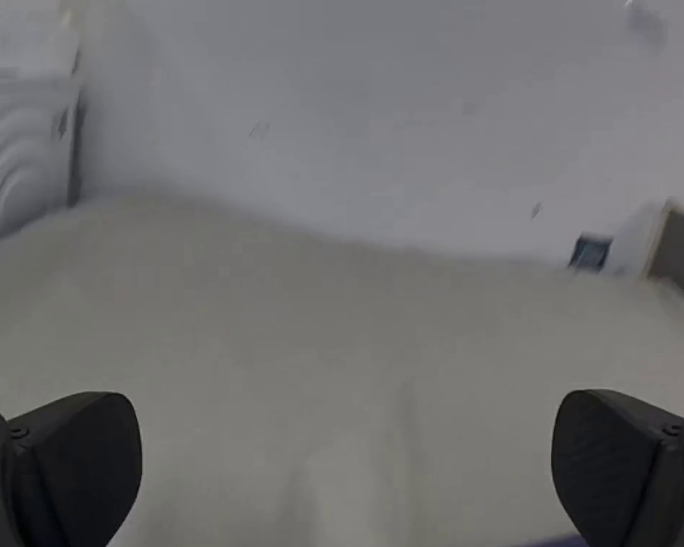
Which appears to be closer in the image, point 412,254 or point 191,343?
point 191,343

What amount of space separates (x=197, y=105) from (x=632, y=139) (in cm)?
158.5

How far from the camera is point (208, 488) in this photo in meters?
0.394

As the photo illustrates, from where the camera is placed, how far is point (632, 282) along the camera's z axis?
128.5 centimetres

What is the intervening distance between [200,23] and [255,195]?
588mm

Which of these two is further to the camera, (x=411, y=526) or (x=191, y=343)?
(x=191, y=343)

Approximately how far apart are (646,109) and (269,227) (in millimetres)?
1470

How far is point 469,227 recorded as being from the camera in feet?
4.489

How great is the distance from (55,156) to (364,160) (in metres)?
0.964

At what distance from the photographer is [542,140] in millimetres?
1259

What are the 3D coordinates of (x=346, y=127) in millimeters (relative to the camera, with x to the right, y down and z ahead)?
(14, -451, 1221)

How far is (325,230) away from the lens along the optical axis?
134.8cm

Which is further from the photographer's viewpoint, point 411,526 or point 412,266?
point 412,266

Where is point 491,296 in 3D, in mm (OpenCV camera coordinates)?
(383, 68, 1020)

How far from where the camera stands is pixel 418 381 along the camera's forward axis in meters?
0.646

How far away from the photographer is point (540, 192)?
4.376 ft

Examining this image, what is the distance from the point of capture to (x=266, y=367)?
0.602 meters

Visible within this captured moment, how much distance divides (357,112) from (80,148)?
96.9 cm

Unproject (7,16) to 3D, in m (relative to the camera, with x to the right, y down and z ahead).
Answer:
(-0.820, -0.566, 0.633)

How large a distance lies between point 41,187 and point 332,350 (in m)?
0.952

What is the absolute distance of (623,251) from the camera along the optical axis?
144.7 centimetres

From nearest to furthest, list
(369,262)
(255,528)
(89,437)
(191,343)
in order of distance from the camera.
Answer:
(89,437) → (255,528) → (191,343) → (369,262)

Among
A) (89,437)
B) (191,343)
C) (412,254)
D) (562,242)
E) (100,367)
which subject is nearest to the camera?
(89,437)
